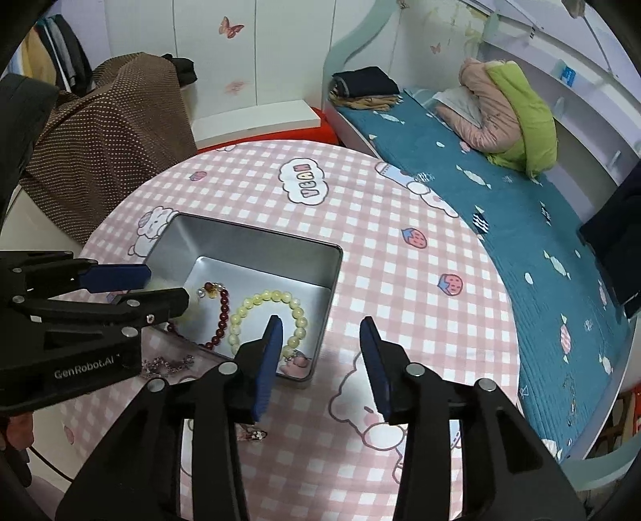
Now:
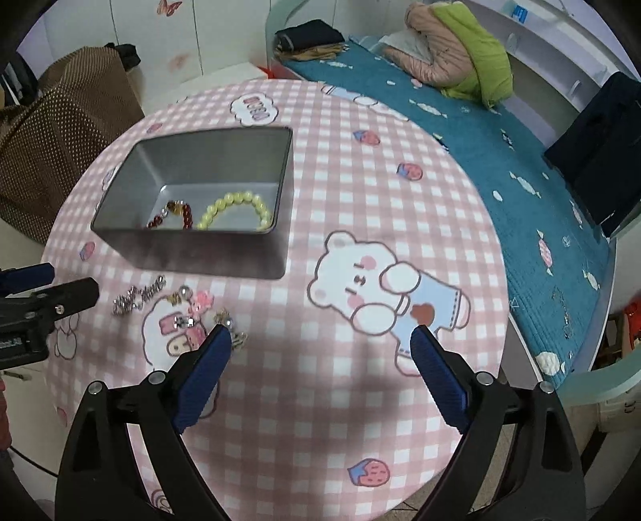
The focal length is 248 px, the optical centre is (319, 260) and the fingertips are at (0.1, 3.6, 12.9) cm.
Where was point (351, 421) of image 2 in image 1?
[343, 512]
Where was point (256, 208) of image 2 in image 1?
[293, 311]
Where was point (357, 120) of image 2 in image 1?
[408, 214]
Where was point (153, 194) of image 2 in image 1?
[189, 264]
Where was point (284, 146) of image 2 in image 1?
[333, 265]
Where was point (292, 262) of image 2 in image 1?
[319, 374]
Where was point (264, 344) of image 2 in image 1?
[280, 442]
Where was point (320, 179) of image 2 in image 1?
[360, 287]
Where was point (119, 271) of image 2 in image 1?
[147, 334]
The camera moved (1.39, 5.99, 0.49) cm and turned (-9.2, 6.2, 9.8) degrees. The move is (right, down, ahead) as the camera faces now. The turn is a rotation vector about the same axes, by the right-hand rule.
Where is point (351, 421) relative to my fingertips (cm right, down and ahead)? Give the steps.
Same point in image 1: (343, 512)
Lens distortion: too large to triangulate
Depth by eye ≈ 14.4 cm
Right of the camera ≈ 2.2 cm
Down from the camera ≈ 11.1 cm
Offset = (right, down, depth) − fingertips = (2.2, 11.1, 14.4) − (0.1, 3.6, 12.9) = (2.1, 7.5, 1.5) cm
Between the fingers? no
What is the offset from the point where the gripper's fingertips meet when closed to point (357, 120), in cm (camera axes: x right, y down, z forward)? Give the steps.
Same point in image 1: (408, 214)
Lens distortion: too large to triangulate
Depth by eye ≈ 27.5 cm
Right of the camera ≈ 4.8 cm
Down from the camera ≈ -17.6 cm
Offset = (right, down, depth) − fingertips = (4.8, -17.6, 27.5) − (0.1, 3.6, 12.9) = (4.7, -21.2, 14.6) cm
Between the fingers? no
